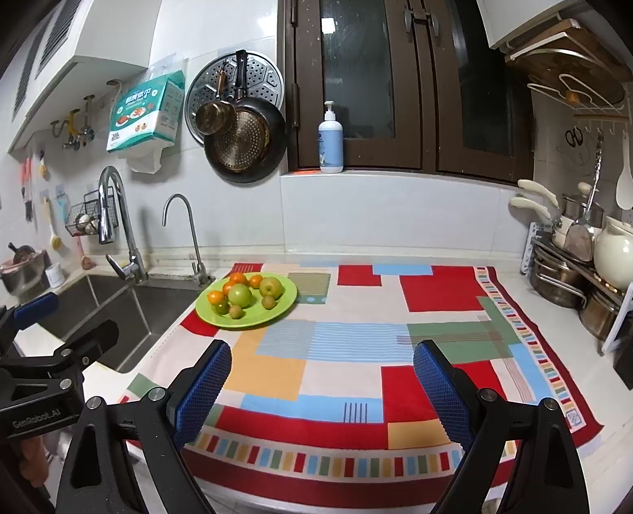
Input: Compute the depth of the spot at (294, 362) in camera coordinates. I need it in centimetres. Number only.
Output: 35.7
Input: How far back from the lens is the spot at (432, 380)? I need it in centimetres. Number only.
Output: 8.5
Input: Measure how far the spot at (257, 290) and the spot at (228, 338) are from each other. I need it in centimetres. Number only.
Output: 17.1
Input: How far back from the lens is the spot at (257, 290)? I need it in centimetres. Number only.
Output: 56.5
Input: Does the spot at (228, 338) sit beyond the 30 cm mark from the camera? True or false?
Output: true
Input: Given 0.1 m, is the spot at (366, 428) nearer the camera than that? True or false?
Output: false
